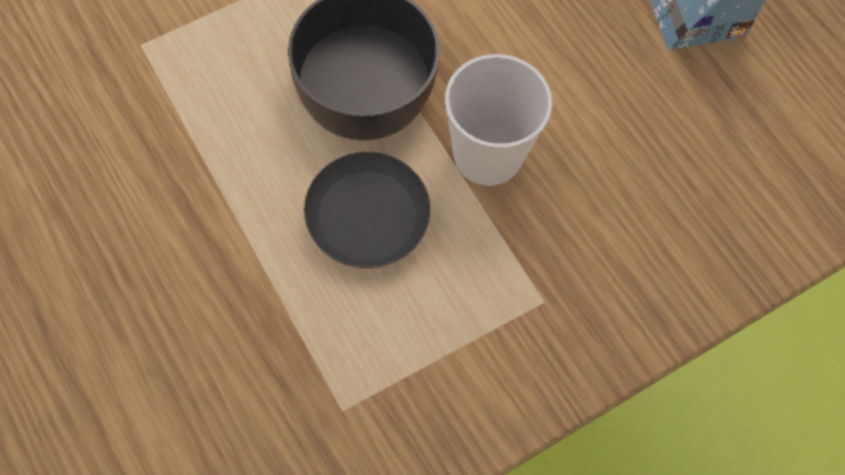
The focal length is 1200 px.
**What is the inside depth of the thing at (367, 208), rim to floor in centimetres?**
About 1.6 cm.

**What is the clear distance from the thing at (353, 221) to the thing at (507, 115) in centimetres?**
About 3.8 cm.

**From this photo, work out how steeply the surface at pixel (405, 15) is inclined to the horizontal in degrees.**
About 86 deg.

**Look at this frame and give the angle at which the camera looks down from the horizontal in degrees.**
About 67 deg.

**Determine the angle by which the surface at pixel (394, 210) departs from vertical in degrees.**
About 90 deg.

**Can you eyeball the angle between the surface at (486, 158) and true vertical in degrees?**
About 8 deg.

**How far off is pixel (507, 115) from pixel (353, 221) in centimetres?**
About 17.5 cm.

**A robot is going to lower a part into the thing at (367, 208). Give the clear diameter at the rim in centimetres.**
About 11.3 cm.

